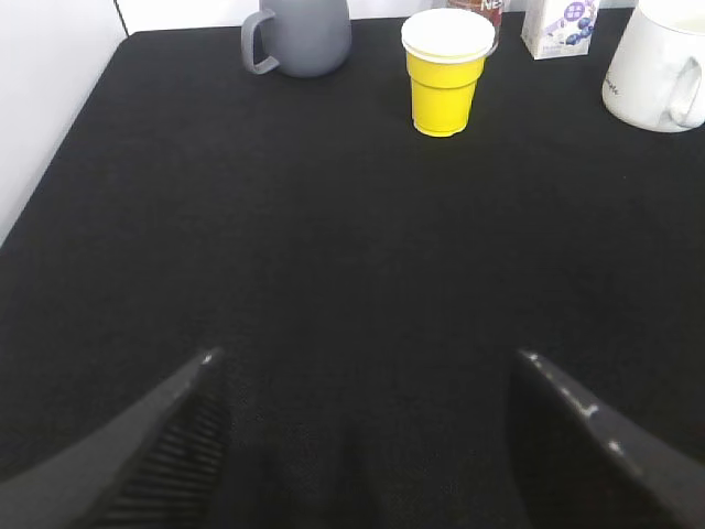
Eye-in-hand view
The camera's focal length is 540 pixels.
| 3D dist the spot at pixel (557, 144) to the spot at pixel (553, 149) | 0.8 centimetres |
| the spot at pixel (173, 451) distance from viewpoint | 8.2 centimetres |
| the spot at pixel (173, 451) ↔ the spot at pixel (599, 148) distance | 43.3 centimetres |
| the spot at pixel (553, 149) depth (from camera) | 43.7 centimetres |
